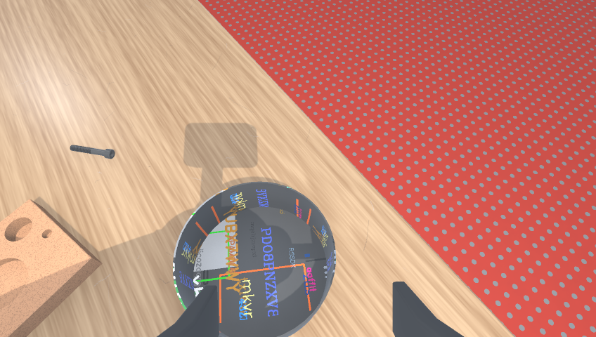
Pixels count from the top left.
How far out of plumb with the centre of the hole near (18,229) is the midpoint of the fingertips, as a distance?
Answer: 238 millimetres
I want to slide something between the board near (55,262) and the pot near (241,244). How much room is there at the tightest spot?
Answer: 75 millimetres
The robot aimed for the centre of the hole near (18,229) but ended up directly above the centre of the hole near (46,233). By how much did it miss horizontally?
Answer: 24 millimetres
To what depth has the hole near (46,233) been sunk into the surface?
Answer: 6 millimetres
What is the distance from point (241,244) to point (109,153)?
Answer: 158 millimetres
